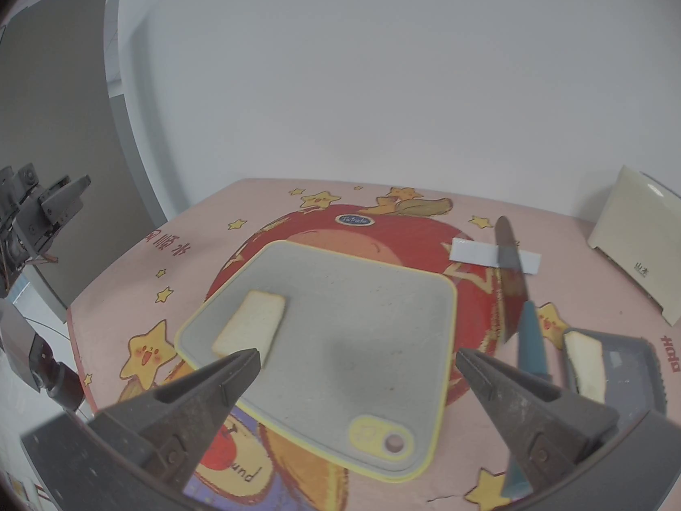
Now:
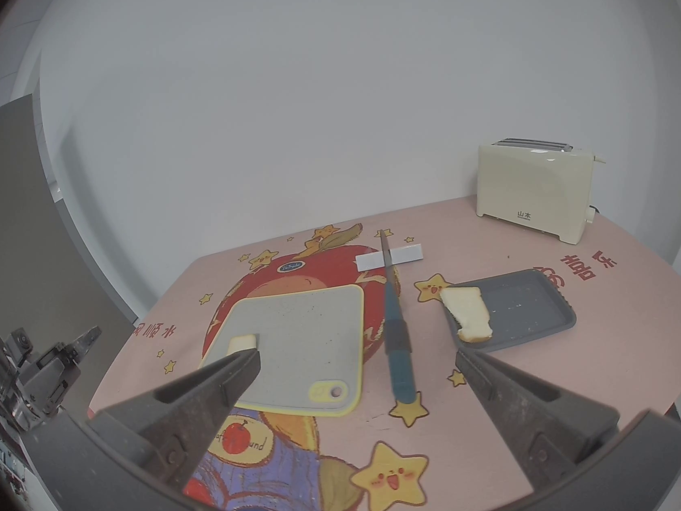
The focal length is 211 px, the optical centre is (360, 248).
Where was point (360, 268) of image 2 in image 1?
[453, 256]
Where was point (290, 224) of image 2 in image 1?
[364, 171]
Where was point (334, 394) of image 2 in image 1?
[390, 445]
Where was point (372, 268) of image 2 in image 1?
[469, 262]
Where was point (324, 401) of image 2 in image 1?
[372, 452]
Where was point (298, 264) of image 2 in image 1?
[365, 221]
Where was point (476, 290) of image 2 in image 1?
[599, 346]
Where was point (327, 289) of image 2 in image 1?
[402, 269]
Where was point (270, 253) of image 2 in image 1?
[329, 196]
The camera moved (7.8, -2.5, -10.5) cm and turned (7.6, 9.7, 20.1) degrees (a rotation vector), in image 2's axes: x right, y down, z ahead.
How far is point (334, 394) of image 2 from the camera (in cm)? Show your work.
In image 1: (390, 445)
Lens distortion: too large to triangulate
Depth by eye ≈ 20.2 cm
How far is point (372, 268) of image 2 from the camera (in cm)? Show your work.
In image 1: (469, 262)
Lens distortion: too large to triangulate
Depth by eye ≈ 36.8 cm
